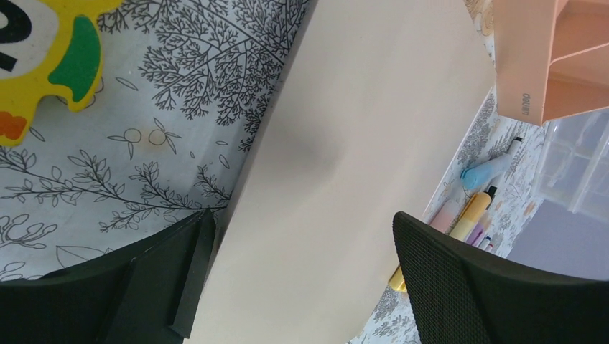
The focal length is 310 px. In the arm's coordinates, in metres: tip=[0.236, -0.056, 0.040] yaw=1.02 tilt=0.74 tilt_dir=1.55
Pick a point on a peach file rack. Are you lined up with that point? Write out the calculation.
Peach file rack: pixel (551, 31)
Where the gripper would land if lowered vertically: (272, 191)
Error right in the picture: about 0.226 m
Error up in the picture: about 0.070 m
Picture right, in the arm's axes = (cos(yaw), sin(yaw)) = (cos(1.02), sin(1.02)) = (0.523, 0.852)
Picture up, in the arm's axes = (-sin(yaw), cos(yaw)) = (-0.852, 0.523)
Move = error right * picture right + error up * picture up = 0.226 * (0.523, 0.852) + 0.070 * (-0.852, 0.523) = (0.059, 0.229) m
New position = tip + move = (0.236, -0.056) + (0.059, 0.229) = (0.295, 0.173) m
Length of the move = sqrt(0.059^2 + 0.229^2) = 0.236 m
Lined up (within 0.02 m)? 0.236 >= 0.02, so no
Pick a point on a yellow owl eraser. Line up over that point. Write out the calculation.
Yellow owl eraser: pixel (49, 31)
Where the gripper would land if lowered vertically: (272, 191)
Error right in the picture: about -0.070 m
Error up in the picture: about 0.084 m
Picture right, in the arm's axes = (cos(yaw), sin(yaw)) = (cos(1.02), sin(1.02)) = (0.523, 0.852)
Picture up, in the arm's axes = (-sin(yaw), cos(yaw)) = (-0.852, 0.523)
Move = error right * picture right + error up * picture up = -0.070 * (0.523, 0.852) + 0.084 * (-0.852, 0.523) = (-0.108, -0.016) m
New position = tip + move = (0.236, -0.056) + (-0.108, -0.016) = (0.128, -0.072) m
Length of the move = sqrt((-0.108)^2 + (-0.016)^2) = 0.109 m
Already lined up (within 0.02 m)? 0.109 >= 0.02, so no
